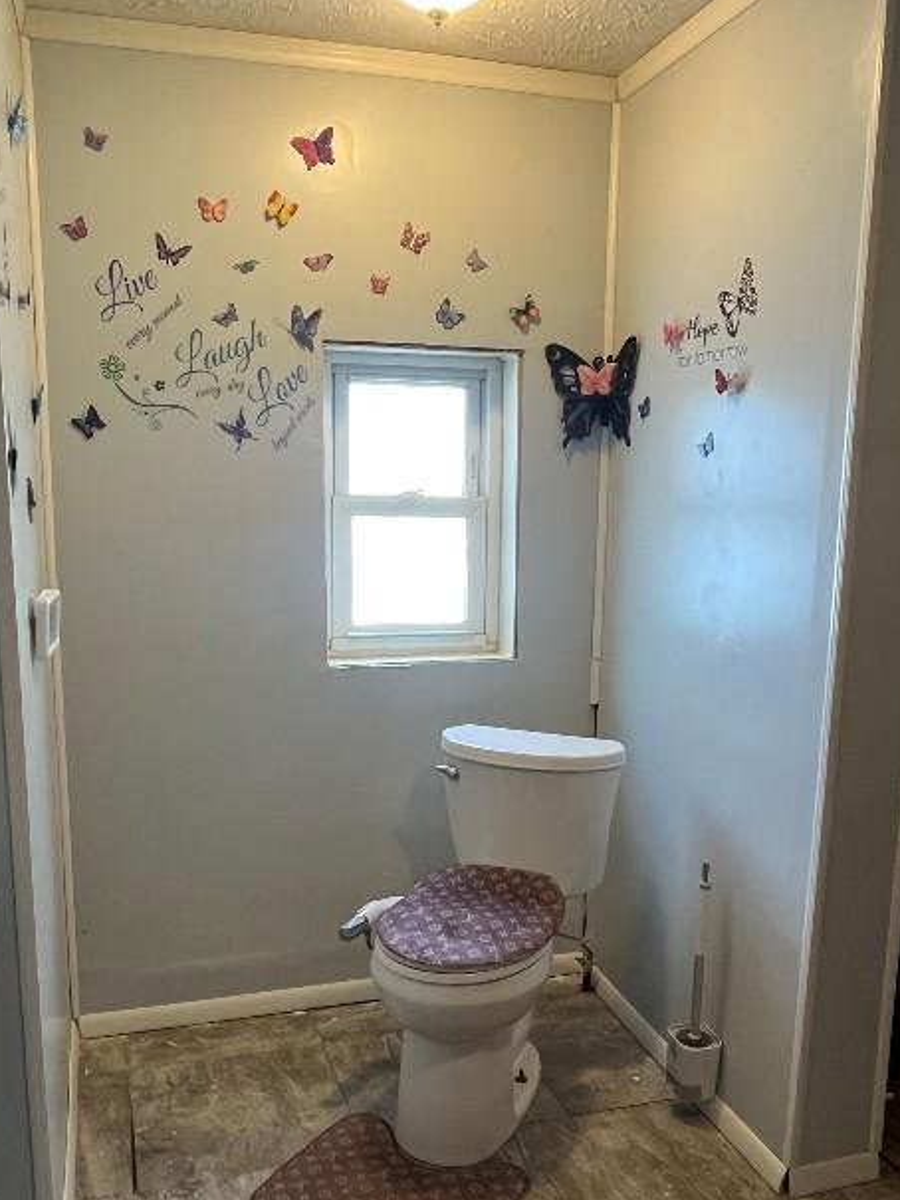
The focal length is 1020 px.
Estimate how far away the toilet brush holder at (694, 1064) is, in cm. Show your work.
Endpoints: (701, 1028), (700, 1105)
Actual size ≈ 16.7 cm
Size in pixels = √((701 - 700)² + (1105 - 1028)²) = 77 px
Distance = focal length · actual size / size in pixels = 1020 · 16.7 / 77 = 221.2 cm
